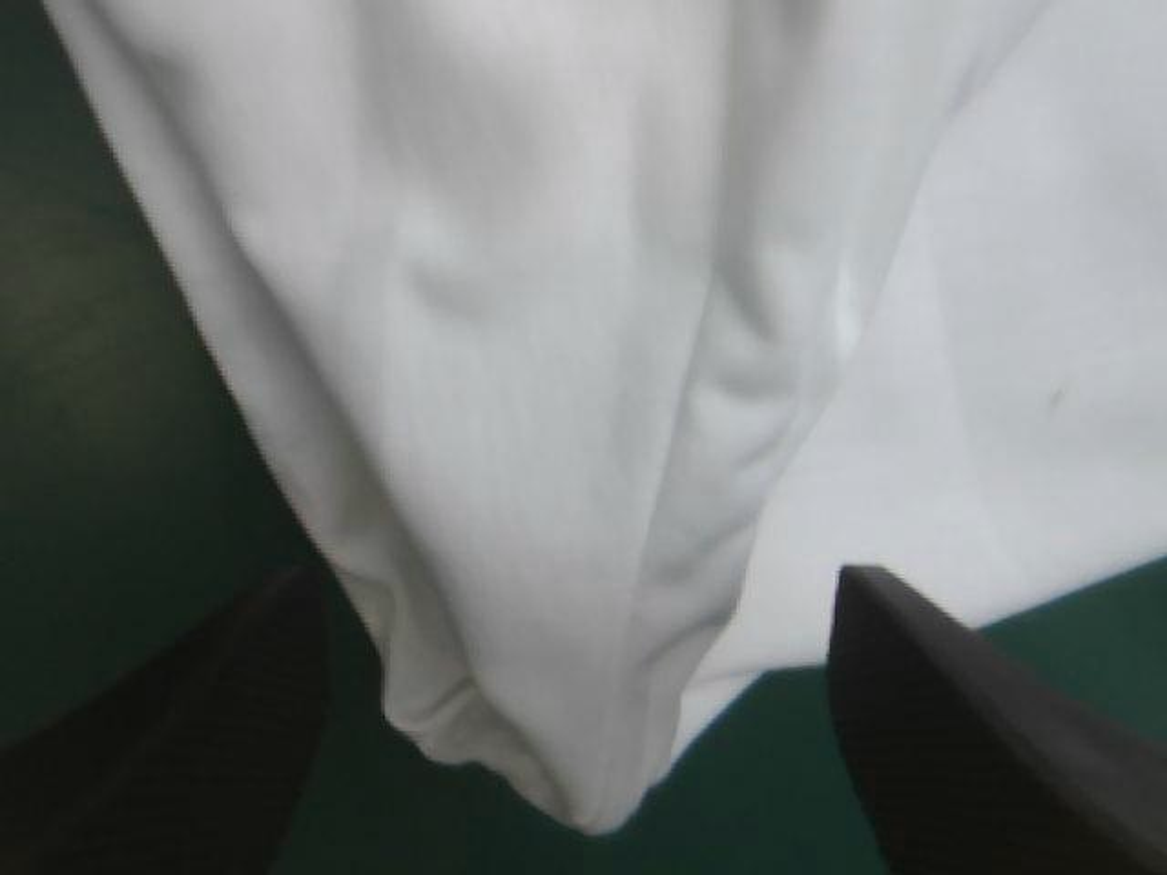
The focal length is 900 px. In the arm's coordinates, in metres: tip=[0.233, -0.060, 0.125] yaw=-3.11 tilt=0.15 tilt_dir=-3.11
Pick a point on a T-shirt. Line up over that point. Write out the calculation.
T-shirt: pixel (584, 400)
Spot straight below the gripper: (577, 587)
Error right in the image ≈ 0.004 m
Error up in the image ≈ 0.025 m
Image right, in the arm's axes = (cos(yaw), sin(yaw)) = (cos(-3.11), sin(-3.11)) = (-1.000, -0.032)
Image up, in the arm's axes = (-sin(yaw), cos(yaw)) = (0.032, -1.000)
Move = error right × image right + error up × image up = 0.004 × (-1.000, -0.032) + 0.025 × (0.032, -1.000) = (-0.003, -0.025) m
Goal = tip + move = (0.233, -0.060) + (-0.003, -0.025) = (0.230, -0.085) m
Length of the move = √((-0.003)² + (-0.025)²) = 0.025 m
Lined up to begin with (within 0.02 m)? 0.025 ≥ 0.02, so no
